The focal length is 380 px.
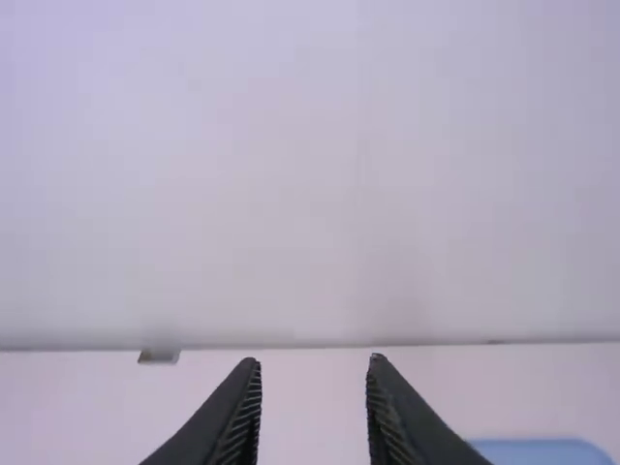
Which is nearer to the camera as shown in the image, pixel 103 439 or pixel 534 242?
pixel 103 439

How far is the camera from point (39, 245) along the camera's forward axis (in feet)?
1.89

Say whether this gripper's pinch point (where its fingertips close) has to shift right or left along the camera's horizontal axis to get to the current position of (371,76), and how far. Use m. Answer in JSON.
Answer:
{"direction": "right", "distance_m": 0.075}

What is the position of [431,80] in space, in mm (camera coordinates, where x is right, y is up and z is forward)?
(153, 199, 482)

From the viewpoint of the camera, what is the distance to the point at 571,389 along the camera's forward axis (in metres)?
0.56

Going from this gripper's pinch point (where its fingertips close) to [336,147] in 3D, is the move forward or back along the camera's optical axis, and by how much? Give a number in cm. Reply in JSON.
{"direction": "forward", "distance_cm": 42.1}

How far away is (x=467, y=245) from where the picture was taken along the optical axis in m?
0.58

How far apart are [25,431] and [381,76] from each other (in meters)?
0.66

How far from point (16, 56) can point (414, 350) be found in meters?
0.70

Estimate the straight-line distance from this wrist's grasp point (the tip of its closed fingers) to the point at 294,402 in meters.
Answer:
0.50

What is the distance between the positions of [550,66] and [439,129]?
0.15m

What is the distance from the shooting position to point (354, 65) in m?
0.47

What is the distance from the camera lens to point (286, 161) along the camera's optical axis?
0.52 metres

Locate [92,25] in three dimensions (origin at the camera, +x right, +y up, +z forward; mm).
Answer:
(-262, 253, 451)

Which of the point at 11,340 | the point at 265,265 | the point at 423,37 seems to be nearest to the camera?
the point at 423,37

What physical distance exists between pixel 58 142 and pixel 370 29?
43.5 cm

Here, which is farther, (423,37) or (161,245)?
(161,245)

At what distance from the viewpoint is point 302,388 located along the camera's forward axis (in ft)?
1.87

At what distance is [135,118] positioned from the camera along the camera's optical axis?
1.631ft

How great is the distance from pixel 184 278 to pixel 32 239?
23.3 centimetres

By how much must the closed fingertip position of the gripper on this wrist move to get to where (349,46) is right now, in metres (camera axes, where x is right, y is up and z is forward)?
(0.046, 0.268, 0.369)

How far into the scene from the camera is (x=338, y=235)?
0.57 m

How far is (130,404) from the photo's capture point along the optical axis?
544mm

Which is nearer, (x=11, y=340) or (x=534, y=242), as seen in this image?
(x=534, y=242)

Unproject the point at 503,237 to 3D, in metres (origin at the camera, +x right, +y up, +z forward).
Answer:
(0.294, -0.001, 0.578)

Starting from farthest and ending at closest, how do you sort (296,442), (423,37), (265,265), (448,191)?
(265,265) → (448,191) → (296,442) → (423,37)

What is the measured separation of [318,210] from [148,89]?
27.5cm
